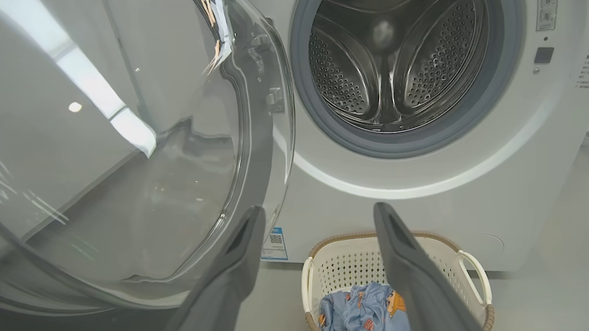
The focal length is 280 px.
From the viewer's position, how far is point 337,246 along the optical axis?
0.562 metres

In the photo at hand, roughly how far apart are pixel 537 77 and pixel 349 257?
44.7 centimetres

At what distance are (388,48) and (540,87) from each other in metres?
0.345

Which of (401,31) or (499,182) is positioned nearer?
(499,182)

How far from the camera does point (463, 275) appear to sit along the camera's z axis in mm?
472

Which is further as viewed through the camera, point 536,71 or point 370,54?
point 370,54

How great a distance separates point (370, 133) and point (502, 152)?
0.223 m

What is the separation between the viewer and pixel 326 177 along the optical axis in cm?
53.9

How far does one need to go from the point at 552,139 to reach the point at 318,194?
399 millimetres

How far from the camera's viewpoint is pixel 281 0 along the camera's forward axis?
415 mm

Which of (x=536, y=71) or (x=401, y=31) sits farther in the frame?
(x=401, y=31)

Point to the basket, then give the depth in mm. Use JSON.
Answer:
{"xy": [341, 257], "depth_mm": 573}

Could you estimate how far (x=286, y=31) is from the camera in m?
0.434

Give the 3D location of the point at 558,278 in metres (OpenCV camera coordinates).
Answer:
(0.593, 0.254, 0.563)

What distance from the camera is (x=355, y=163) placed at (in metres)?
0.521

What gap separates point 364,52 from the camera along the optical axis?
26.72 inches

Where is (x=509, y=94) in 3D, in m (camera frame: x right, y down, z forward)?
(0.333, -0.111, 0.414)

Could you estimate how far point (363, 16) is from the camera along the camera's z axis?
0.632 m
